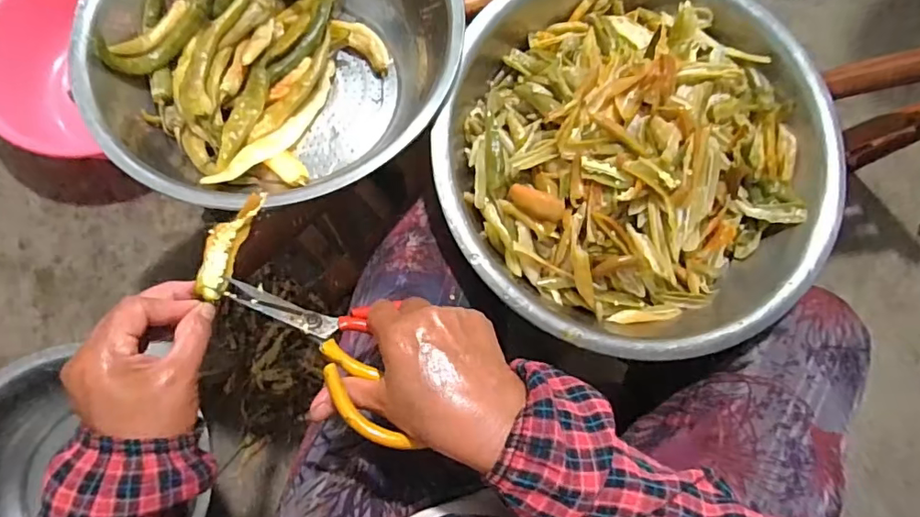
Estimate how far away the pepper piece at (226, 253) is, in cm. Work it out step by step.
Endpoints: (253, 194), (206, 302)
Physical size ≈ 8.8 cm
Apparent size = sqrt((253 - 206)^2 + (302 - 194)^2) = 118 px
Focal length ≈ 530 px
Depth = focal length * physical size / apparent size = 530 * 8.8 / 118 = 39.5 cm
